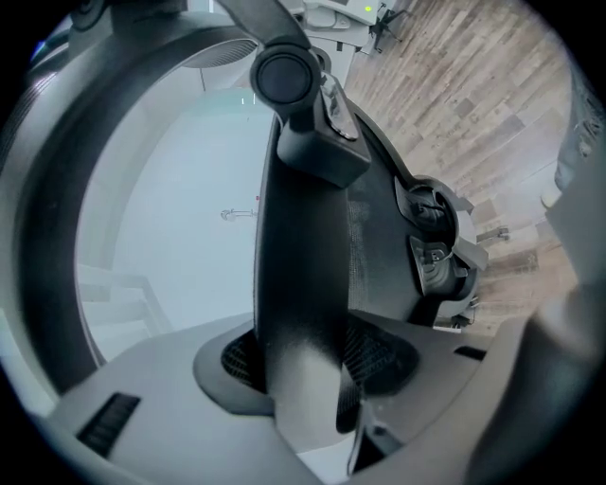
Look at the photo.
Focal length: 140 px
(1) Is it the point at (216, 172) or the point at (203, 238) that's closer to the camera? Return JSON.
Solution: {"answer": "point at (203, 238)"}
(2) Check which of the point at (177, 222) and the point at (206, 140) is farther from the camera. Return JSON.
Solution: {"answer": "point at (206, 140)"}
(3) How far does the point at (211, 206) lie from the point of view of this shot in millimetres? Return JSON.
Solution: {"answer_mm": 958}
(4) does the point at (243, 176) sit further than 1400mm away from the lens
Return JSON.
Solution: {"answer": false}
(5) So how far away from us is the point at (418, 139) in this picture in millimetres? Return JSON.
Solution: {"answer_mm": 817}
